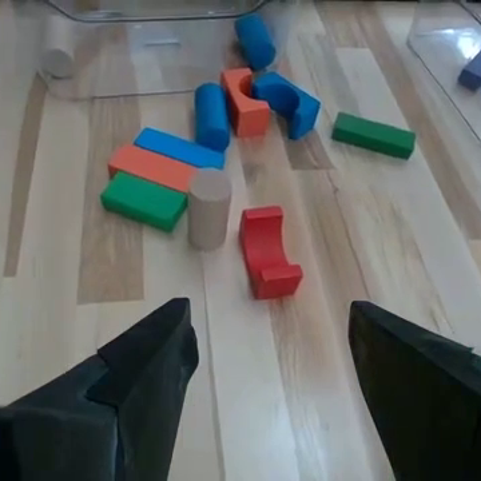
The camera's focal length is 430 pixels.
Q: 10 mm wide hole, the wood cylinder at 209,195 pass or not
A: no
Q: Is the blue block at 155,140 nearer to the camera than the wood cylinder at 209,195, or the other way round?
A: wood cylinder
